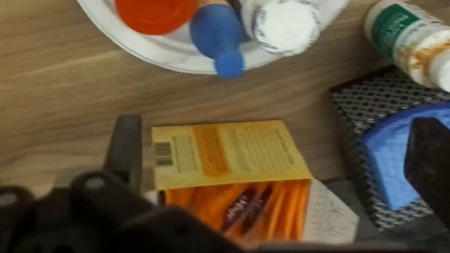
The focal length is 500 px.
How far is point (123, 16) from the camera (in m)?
0.257
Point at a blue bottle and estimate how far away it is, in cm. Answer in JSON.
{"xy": [215, 26], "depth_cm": 29.6}
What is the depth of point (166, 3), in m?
0.255
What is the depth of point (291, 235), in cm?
36.7
